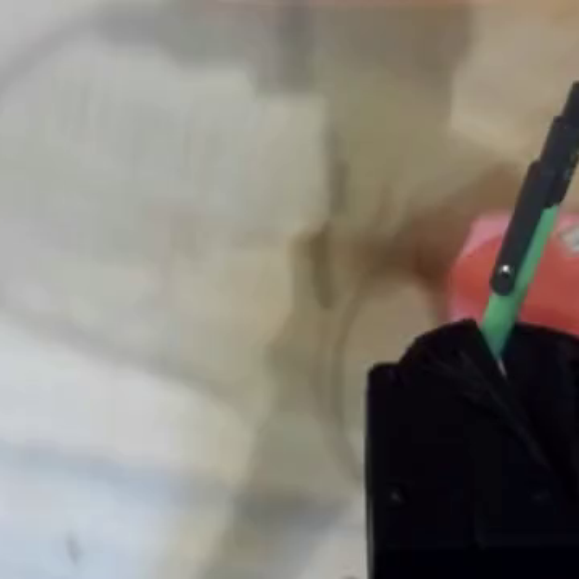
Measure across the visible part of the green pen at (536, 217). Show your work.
Physical span ≈ 1.3 cm
Edges: (515, 210), (554, 224)
Span in pixels = √((554 - 515)² + (224 - 210)²) = 41 px
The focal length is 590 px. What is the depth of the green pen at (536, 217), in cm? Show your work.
Distance from the camera = focal length · physical span / span in pixels = 590 · 1.3 / 41 = 18.7 cm
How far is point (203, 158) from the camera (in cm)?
28.1
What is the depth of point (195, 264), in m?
0.297
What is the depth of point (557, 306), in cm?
24.4
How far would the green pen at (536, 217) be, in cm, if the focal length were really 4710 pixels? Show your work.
Distance from the camera = focal length · physical span / span in pixels = 4710 · 1.3 / 41 = 149.3 cm
